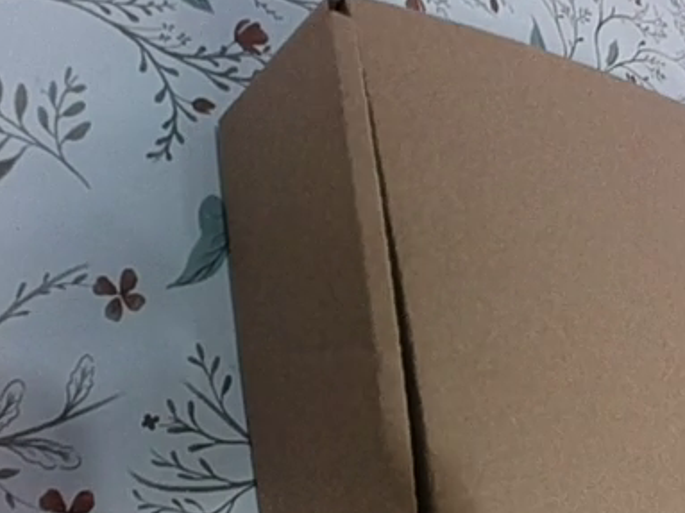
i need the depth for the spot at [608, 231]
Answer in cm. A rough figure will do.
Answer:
15 centimetres.
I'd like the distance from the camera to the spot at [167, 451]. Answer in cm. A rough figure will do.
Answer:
14 centimetres.
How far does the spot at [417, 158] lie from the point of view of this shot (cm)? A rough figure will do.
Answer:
12 centimetres.
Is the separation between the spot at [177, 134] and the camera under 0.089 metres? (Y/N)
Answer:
N.
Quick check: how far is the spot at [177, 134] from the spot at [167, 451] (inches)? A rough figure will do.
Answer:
3 inches.
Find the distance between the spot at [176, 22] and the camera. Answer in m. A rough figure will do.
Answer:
0.16 metres.
